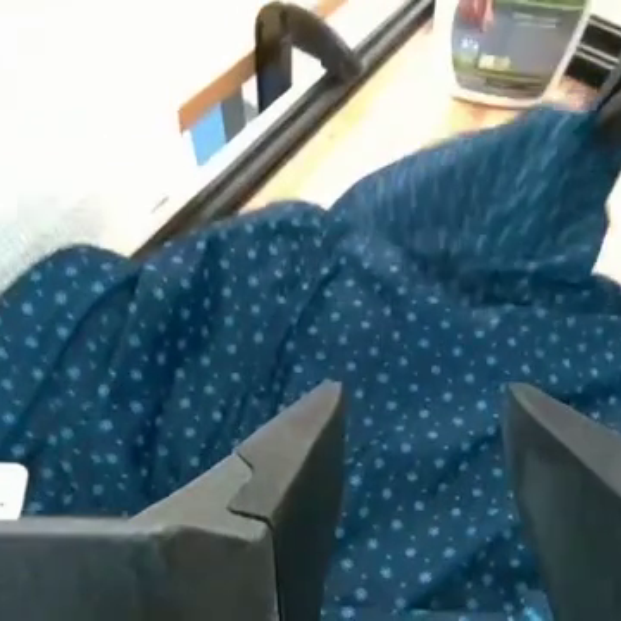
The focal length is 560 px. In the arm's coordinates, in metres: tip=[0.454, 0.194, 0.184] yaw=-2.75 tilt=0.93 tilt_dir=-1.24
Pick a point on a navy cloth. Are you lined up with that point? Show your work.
Navy cloth: pixel (416, 294)
Where the gripper would land if lowered straight down: (373, 566)
Offset right in the image ≈ 0.021 m
Offset up in the image ≈ 0.138 m
Image right, in the arm's axes = (cos(yaw), sin(yaw)) = (cos(-2.75), sin(-2.75)) = (-0.924, -0.382)
Image up, in the arm's axes = (-sin(yaw), cos(yaw)) = (0.382, -0.924)
Move = offset right × image right + offset up × image up = 0.021 × (-0.924, -0.382) + 0.138 × (0.382, -0.924) = (0.033, -0.136) m
Target = tip + move = (0.454, 0.194) + (0.033, -0.136) = (0.487, 0.058) m
Distance to move = √(0.033² + (-0.136)²) = 0.140 m
Lined up (within 0.02 m)? 0.140 ≥ 0.02, so no
